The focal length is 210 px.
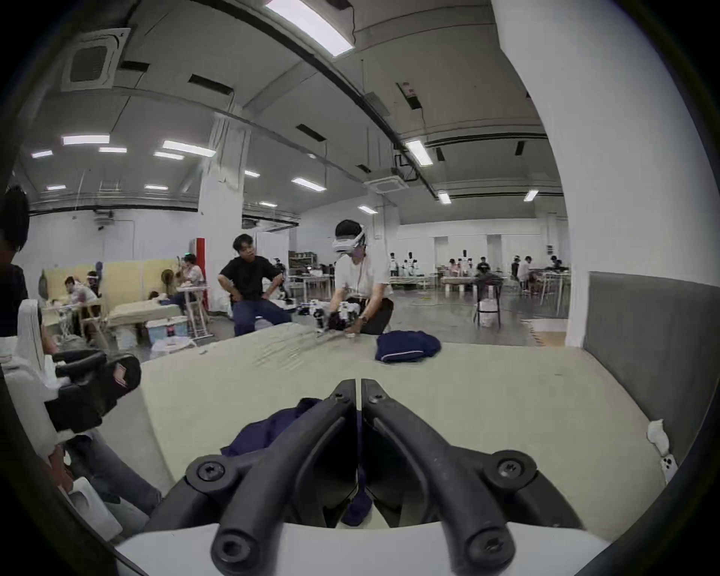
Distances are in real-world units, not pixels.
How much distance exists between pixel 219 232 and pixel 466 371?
4.963 metres

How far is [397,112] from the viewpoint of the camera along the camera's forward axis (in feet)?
15.213

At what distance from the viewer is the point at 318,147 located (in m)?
6.401

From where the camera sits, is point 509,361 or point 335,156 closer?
point 509,361

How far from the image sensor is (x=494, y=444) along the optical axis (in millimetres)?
333

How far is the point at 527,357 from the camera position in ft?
2.372

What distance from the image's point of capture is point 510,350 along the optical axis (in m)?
0.823

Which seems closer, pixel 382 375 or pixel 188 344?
pixel 382 375

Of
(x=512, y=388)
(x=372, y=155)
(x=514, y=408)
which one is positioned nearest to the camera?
(x=514, y=408)

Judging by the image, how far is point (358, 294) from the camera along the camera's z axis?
1.602 metres

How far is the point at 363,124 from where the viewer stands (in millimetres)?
5241

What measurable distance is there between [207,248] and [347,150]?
577.0 cm

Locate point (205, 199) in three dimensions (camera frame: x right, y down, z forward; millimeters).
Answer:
(-3387, -1952, 3620)

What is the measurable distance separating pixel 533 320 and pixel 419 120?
5.983m

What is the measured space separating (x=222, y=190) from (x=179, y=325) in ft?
10.779

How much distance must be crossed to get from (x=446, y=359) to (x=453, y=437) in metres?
0.469

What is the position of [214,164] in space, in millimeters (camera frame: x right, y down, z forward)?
(-3234, -2764, 3477)

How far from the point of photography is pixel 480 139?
3.450 metres

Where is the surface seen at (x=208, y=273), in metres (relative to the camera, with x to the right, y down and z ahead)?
(-3.254, -0.332, 3.827)

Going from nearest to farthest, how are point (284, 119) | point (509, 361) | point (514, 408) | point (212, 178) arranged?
point (514, 408) → point (509, 361) → point (212, 178) → point (284, 119)

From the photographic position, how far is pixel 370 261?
1539mm

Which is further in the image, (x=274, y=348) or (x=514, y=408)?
(x=274, y=348)

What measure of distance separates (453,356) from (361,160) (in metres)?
8.495
